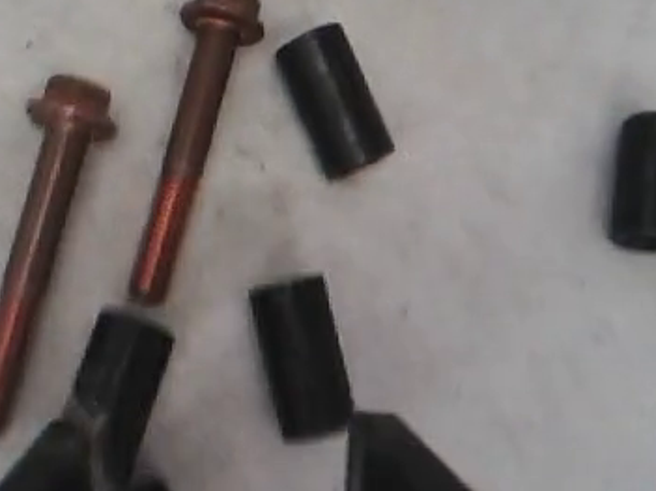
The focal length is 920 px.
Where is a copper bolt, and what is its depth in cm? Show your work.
Pixel: (70, 111)
Endpoints: (16, 392), (79, 79)
Apparent size = √((79 - 16)² + (392 - 79)²) = 319 px
Physical size ≈ 6.5 cm
Depth = focal length × physical size / apparent size = 920 × 6.5 / 319 = 18.7 cm
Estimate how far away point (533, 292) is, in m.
0.227
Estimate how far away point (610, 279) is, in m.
0.234
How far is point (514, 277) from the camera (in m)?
0.226
